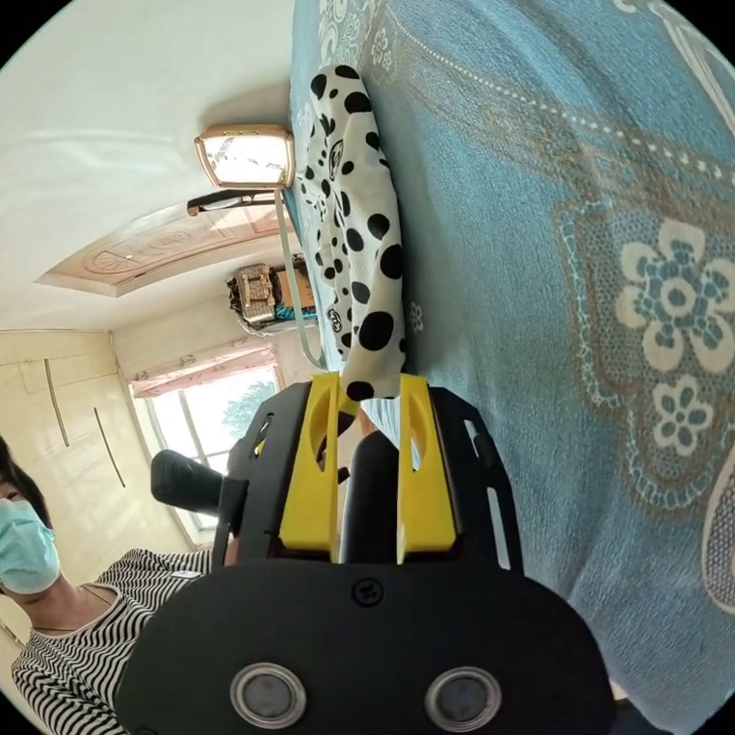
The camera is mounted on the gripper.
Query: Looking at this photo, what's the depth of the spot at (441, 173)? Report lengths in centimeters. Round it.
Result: About 16cm.
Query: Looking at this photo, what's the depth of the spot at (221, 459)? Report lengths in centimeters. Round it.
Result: About 446cm.
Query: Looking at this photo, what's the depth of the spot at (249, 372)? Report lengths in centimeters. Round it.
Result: About 424cm.
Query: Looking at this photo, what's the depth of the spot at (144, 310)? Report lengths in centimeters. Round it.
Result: About 318cm.
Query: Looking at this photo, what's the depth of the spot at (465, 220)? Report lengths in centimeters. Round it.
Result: About 15cm.
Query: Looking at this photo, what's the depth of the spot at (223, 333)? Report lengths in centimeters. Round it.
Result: About 390cm.
